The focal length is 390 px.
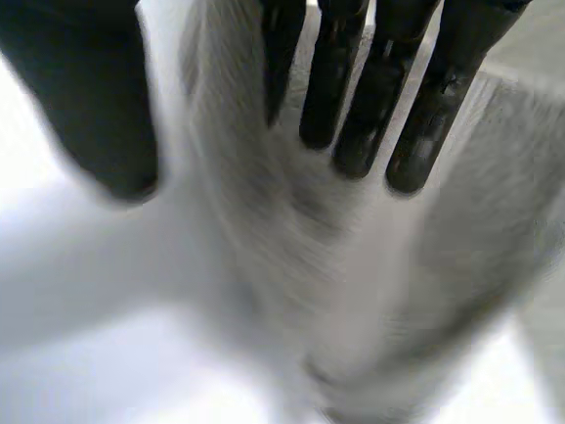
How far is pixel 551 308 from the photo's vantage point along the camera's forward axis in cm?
57.0

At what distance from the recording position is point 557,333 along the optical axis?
567mm

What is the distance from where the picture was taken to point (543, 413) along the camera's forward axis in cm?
58.9

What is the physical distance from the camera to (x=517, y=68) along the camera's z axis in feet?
1.87

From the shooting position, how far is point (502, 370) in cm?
54.0

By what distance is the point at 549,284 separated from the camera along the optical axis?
22.36 inches

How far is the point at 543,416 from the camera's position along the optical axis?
0.59m

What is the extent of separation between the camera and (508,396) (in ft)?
1.70

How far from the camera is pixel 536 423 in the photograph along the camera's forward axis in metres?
0.55
